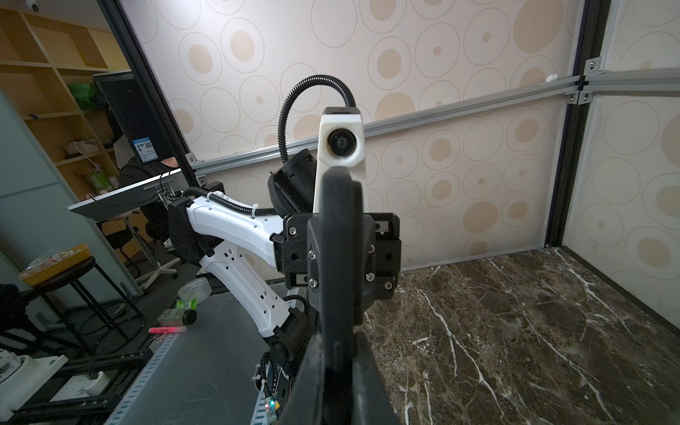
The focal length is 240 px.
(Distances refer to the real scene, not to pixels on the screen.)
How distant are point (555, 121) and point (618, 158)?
0.152 m

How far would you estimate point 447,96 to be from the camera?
60.3 centimetres

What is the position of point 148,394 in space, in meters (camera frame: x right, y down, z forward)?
(-0.469, 0.420, 0.581)

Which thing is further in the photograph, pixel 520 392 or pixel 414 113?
pixel 414 113

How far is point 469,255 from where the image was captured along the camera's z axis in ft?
2.607

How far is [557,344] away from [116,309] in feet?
9.893

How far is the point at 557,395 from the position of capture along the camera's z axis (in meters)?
0.413

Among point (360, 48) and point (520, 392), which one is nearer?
point (520, 392)

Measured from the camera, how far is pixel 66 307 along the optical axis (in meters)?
2.270

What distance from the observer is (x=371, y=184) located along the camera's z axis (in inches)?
27.59

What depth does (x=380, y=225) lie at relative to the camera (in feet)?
0.685

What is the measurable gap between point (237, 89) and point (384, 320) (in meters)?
0.670

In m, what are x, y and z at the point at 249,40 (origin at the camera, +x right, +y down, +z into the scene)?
(-0.213, -0.377, 0.561)

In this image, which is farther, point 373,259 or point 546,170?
point 546,170

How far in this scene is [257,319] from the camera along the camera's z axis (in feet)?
1.504

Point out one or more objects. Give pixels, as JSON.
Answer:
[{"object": "case", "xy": [339, 238]}]

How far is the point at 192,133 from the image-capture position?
652 millimetres

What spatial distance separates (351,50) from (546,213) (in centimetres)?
72.4
